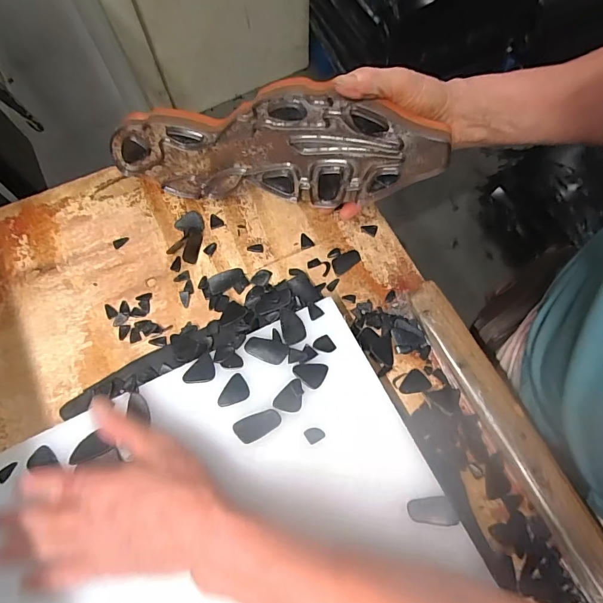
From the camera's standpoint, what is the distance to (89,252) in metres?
0.432

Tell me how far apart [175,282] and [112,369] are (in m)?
0.104

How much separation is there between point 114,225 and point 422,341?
0.349 meters

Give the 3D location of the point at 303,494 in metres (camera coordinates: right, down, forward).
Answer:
(0.002, 0.154, 0.322)

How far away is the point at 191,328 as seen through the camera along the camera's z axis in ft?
1.315

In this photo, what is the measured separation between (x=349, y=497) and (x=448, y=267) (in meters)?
1.240

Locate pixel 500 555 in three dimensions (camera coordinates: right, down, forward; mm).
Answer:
(166, 212, 337)

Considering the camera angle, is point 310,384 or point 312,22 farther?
point 312,22

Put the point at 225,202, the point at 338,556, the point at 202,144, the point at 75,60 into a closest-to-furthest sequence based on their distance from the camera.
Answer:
the point at 338,556
the point at 202,144
the point at 225,202
the point at 75,60

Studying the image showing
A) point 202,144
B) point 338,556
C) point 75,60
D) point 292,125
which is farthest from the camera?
point 75,60

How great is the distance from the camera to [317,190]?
0.408 metres

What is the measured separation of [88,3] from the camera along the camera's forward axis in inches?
43.78

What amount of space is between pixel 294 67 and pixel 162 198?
4.800ft

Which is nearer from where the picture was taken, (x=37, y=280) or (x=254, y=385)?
(x=254, y=385)

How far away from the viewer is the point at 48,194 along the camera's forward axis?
452mm

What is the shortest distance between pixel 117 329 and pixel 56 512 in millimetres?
166

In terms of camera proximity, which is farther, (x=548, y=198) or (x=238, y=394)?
(x=548, y=198)

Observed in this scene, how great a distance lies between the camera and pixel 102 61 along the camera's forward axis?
4.075 feet

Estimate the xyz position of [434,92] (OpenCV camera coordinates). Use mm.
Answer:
(111, -175, 338)

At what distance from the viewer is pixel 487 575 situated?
0.300m

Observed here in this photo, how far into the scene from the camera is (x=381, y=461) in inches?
13.15

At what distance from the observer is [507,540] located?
0.342 metres
